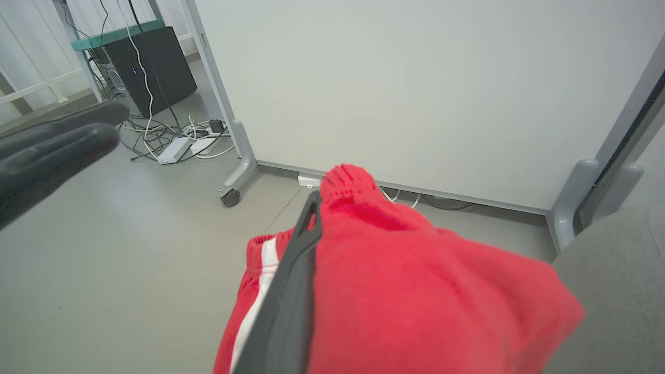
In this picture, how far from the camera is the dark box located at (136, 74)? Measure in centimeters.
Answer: 150.3 cm
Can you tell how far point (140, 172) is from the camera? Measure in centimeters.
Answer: 113.0 cm
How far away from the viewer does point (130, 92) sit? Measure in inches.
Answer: 58.4 in
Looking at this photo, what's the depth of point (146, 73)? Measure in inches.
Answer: 61.7 in
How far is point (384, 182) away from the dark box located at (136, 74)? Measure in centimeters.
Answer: 167.5 cm
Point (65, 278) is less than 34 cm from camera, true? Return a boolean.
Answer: False
